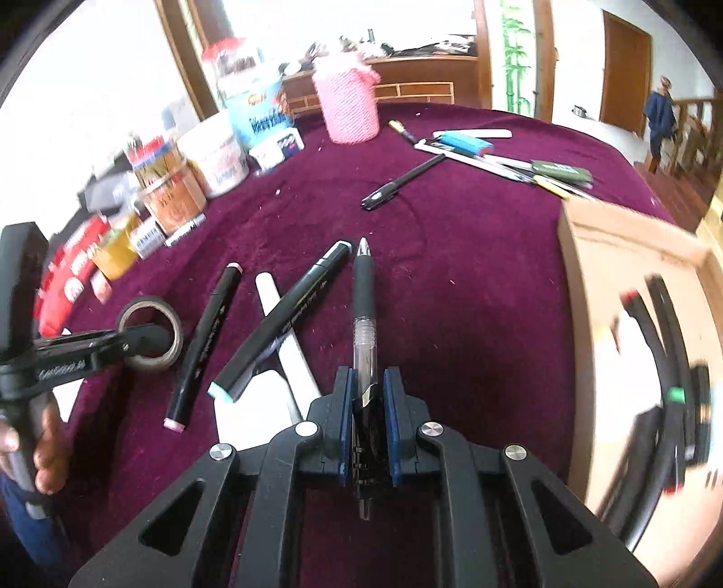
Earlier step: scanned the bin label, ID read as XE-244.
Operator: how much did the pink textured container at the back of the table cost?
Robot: Can't tell from the photo.
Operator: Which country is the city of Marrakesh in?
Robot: Morocco
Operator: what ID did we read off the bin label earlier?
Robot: The bin label ID was XE-244.
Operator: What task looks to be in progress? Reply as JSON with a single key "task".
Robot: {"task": "picking up a pen from a cluttered table with a gripper"}
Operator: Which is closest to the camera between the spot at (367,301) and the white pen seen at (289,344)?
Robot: spot at (367,301)
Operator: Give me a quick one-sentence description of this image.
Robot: A black gripper is at a pen on a purple cloth-covered table scattered with pens and markers, with a box of markers on the right and containers toward the back left.
